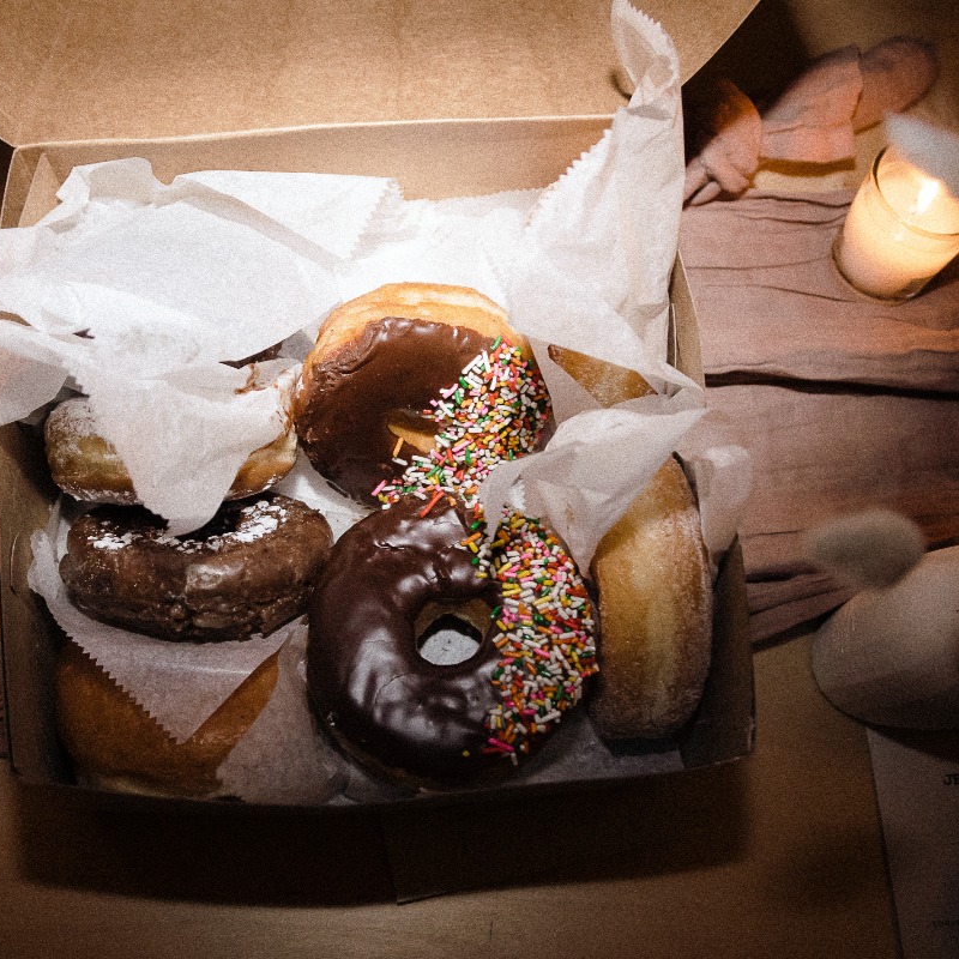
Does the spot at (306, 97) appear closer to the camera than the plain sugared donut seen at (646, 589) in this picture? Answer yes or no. No
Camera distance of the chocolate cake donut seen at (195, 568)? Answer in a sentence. The camera sees the chocolate cake donut seen at (195, 568) at a depth of 34.5 cm.
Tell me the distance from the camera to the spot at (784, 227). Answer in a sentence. Relative to the camera, the spot at (784, 227) sits at a depth of 42.9 cm.
